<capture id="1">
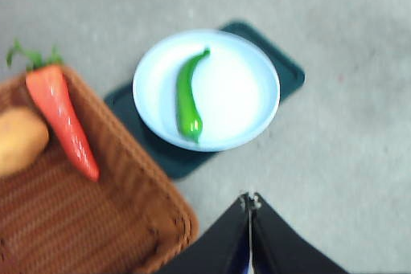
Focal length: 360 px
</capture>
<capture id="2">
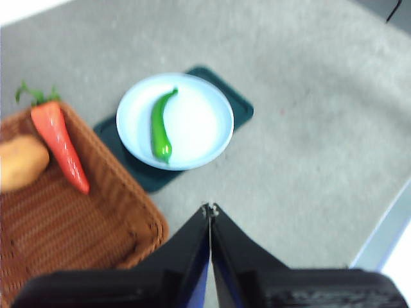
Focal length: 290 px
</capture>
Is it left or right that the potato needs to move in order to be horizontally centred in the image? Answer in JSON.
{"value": "right"}

